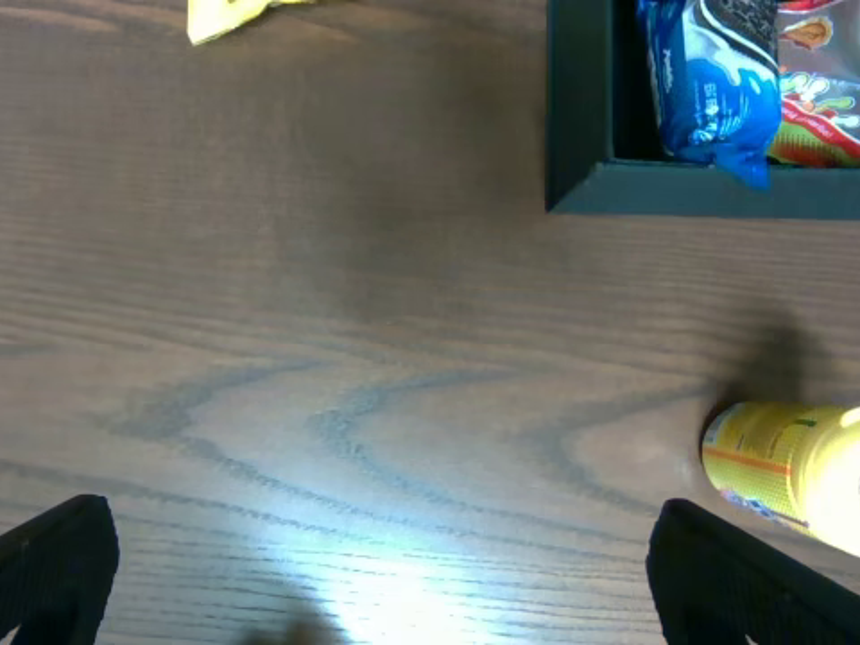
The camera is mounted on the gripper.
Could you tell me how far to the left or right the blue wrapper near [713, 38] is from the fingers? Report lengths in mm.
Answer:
Close to 130 mm to the right.
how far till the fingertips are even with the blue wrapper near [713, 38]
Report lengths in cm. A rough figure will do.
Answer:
Approximately 18 cm.
